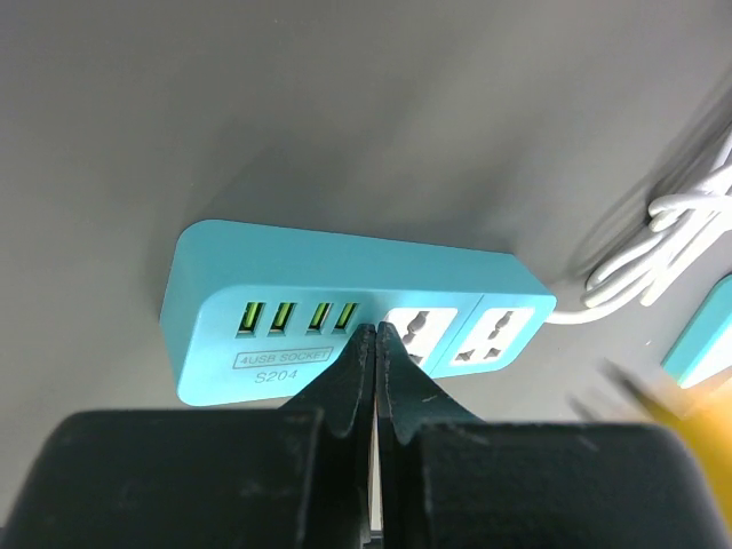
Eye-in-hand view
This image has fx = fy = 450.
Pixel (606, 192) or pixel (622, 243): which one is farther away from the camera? pixel (622, 243)
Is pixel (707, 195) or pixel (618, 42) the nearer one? pixel (618, 42)
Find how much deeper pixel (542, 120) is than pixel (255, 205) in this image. 1.3 inches
